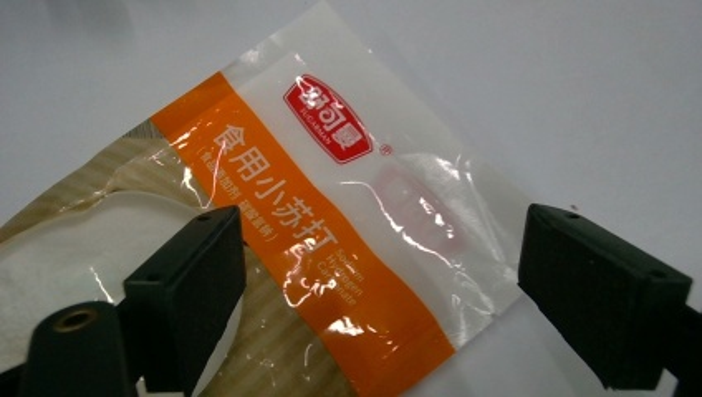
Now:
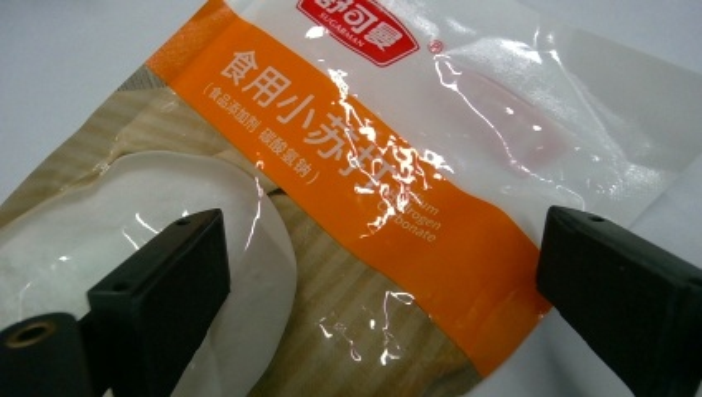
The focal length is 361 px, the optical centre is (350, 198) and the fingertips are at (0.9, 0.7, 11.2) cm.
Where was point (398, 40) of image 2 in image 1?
[357, 141]
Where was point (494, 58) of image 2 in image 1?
[426, 168]
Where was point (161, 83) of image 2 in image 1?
[160, 135]
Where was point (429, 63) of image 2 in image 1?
[378, 163]
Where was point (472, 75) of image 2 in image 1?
[409, 178]
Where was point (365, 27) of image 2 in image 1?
[334, 126]
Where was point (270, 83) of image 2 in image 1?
[253, 161]
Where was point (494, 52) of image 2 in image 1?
[428, 164]
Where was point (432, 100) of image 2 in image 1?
[376, 192]
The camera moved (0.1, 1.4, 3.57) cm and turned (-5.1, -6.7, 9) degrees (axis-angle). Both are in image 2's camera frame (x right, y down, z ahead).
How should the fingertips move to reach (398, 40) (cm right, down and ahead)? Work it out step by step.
In image 1: (357, 141)
Lens distortion: small
With the camera's turn undone = (357, 141) rotated by (5.1, 6.7, -9) degrees = (388, 103)
Parallax in y = 103 − 40 = 63 px
Pixels from centre = 103 − 198 = -95 px
Depth = (focal length × move down − pixels from centre × move ahead) / parallax = (361 × 1.4 − (-95) × 3.57) / 63 = (505.4 − (-339.15)) / 63 = 844.55 / 63 = 13.4 cm
Right of the camera = (x − centre x) × depth / focal length = (398 − 350) × 13.4 / 361 = 1.8 cm
Down from the camera = (y − centre y) × depth / focal length = (40 − 198) × 13.4 / 361 = -5.9 cm
From the fingertips = (right, down, depth) − fingertips = (1.8, -5.9, 13.4) − (0.9, 0.7, 11.2) = (0.9, -6.6, 2.2) cm
If I closed now, would that point be between the fingertips? no
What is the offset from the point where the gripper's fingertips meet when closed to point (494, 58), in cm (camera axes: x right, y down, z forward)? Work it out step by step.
In image 1: (426, 168)
Lens distortion: small
With the camera's turn undone = (426, 168) rotated by (5.1, 6.7, -9) degrees = (464, 118)
Parallax in y = 118 − 58 = 60 px
Pixels from centre = 118 − 198 = -80 px
Depth = (focal length × move down − pixels from centre × move ahead) / parallax = (361 × 1.4 − (-80) × 3.57) / 60 = (505.4 − (-285.6)) / 60 = 791 / 60 = 13.2 cm
Right of the camera = (x − centre x) × depth / focal length = (494 − 350) × 13.2 / 361 = 5.3 cm
Down from the camera = (y − centre y) × depth / focal length = (58 − 198) × 13.2 / 361 = -5.1 cm
From the fingertips = (right, down, depth) − fingertips = (5.3, -5.1, 13.2) − (0.9, 0.7, 11.2) = (4.4, -5.8, 2.0) cm
If I closed now, would that point be between the fingertips? no
